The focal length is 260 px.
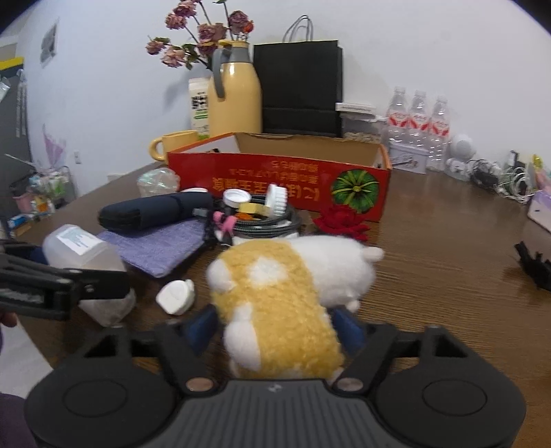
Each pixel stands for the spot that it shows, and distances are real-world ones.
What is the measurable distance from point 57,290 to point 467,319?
0.29 metres

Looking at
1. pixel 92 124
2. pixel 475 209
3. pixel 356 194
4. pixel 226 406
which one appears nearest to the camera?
pixel 226 406

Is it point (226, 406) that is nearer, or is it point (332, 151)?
point (226, 406)

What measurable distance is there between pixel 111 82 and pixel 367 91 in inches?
46.31

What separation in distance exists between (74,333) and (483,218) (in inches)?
22.90

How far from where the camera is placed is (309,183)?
0.31m

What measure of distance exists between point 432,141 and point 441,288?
56.8 centimetres

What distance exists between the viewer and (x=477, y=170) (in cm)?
54.1

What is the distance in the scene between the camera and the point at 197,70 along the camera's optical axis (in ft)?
2.45

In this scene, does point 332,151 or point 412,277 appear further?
point 332,151

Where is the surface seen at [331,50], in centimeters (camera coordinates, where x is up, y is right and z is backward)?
(49.6, 14.0, -49.0)

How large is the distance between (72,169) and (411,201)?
1931 millimetres

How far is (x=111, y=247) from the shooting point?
153 millimetres

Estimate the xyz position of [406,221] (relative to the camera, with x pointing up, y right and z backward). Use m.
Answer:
(0.038, 0.178, -0.316)

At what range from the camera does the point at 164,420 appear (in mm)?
41

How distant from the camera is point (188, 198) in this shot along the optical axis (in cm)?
26.4

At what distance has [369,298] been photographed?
19.6 cm

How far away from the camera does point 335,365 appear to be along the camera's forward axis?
4.22 inches

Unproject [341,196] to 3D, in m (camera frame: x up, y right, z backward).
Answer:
(0.064, 0.081, -0.305)

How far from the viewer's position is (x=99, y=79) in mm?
880

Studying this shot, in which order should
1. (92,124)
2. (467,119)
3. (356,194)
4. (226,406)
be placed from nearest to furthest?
1. (226,406)
2. (356,194)
3. (467,119)
4. (92,124)

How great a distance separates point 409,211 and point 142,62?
117.3 centimetres

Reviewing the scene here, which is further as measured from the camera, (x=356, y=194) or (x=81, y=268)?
(x=356, y=194)
